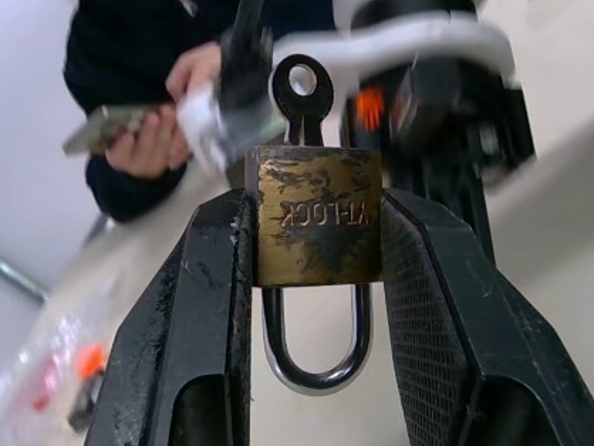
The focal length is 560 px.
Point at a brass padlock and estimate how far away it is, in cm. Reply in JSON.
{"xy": [317, 216], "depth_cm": 9.9}
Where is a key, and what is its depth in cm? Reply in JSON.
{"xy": [303, 90], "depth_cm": 13.7}
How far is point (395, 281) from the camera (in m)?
0.089
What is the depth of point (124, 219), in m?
0.861
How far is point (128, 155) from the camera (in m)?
0.667
